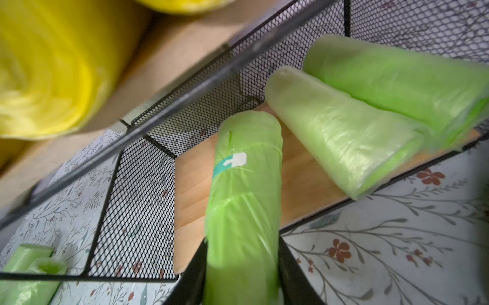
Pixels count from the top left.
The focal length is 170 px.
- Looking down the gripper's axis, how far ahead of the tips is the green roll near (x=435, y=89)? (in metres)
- Along the gripper's pointing direction, the green roll near (x=435, y=89) lies ahead of the fingertips by 0.05 metres.
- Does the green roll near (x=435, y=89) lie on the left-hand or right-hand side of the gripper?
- To center on the green roll near (x=435, y=89), the arm must translate right.
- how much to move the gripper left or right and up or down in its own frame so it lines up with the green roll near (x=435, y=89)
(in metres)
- The in-plane displacement from the gripper axis to the green roll near (x=435, y=89) amounts to 0.12 metres right and 0.07 metres up.
